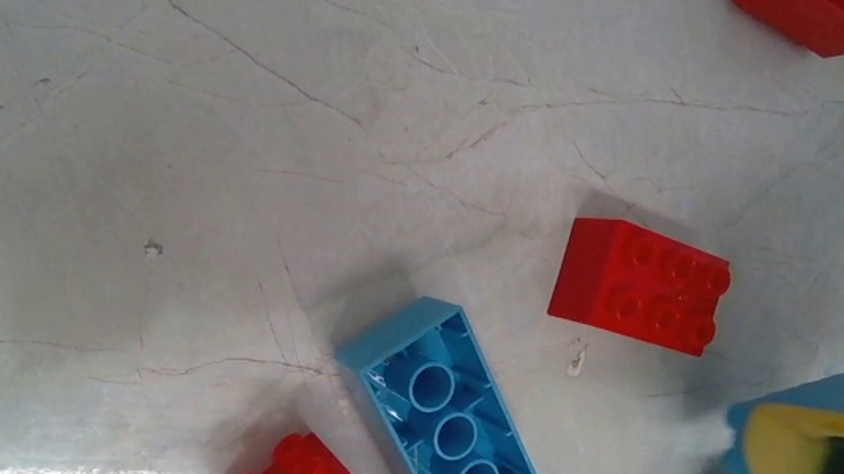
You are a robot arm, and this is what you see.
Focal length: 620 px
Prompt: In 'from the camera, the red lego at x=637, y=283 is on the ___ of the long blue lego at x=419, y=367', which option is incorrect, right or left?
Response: left

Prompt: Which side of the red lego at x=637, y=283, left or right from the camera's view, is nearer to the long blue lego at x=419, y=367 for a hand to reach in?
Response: left

